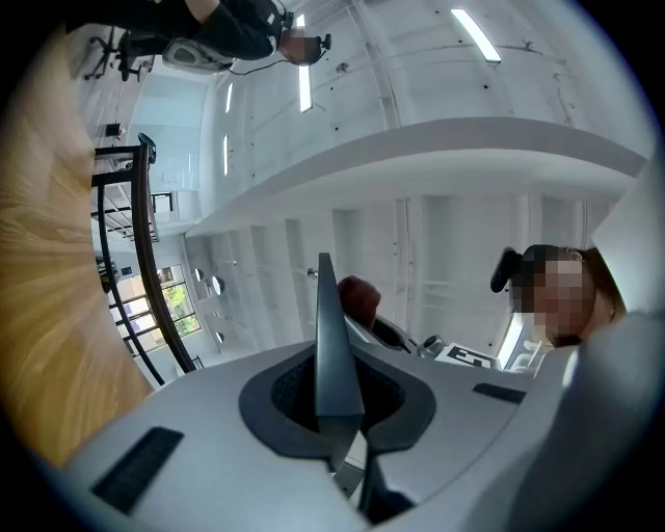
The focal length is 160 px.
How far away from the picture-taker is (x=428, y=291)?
2242 millimetres

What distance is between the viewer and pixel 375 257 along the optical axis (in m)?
2.695

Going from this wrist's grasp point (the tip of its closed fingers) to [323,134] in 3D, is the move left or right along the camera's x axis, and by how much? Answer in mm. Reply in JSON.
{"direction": "left", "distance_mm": 177}

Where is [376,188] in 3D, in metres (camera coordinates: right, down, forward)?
(0.494, -0.824, 1.621)

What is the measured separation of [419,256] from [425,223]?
0.471 meters

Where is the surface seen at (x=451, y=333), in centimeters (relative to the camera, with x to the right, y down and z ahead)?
(198.4, 116.6, 213.7)

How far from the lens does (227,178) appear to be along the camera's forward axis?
4337mm

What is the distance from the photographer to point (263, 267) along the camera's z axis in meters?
4.526

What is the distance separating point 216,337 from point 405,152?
8.843 metres

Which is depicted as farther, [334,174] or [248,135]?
[248,135]

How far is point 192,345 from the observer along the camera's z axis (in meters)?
5.468

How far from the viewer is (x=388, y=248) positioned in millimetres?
2522

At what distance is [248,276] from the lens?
5005mm

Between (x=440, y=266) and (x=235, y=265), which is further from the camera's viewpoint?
(x=235, y=265)

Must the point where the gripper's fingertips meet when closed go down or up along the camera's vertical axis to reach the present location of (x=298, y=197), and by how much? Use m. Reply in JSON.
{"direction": "up", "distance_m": 0.858}

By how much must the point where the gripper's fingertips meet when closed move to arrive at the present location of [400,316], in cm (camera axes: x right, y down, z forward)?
(115.7, 85.5, 237.9)

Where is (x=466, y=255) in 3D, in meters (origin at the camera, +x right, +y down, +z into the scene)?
(1.886, -0.111, 1.837)

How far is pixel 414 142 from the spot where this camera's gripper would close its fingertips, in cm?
117.1

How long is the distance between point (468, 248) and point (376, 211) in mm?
1509

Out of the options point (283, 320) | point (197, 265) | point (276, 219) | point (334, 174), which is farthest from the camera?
point (197, 265)

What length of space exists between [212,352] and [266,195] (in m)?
8.525

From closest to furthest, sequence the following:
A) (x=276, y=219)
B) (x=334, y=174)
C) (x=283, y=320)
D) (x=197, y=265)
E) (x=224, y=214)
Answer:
1. (x=334, y=174)
2. (x=224, y=214)
3. (x=276, y=219)
4. (x=283, y=320)
5. (x=197, y=265)

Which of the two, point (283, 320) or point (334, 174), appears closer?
point (334, 174)

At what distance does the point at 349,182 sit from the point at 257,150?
14.328 feet

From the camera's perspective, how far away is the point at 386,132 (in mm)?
854

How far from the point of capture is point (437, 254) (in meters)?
2.054

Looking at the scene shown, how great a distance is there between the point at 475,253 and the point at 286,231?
3.697 metres
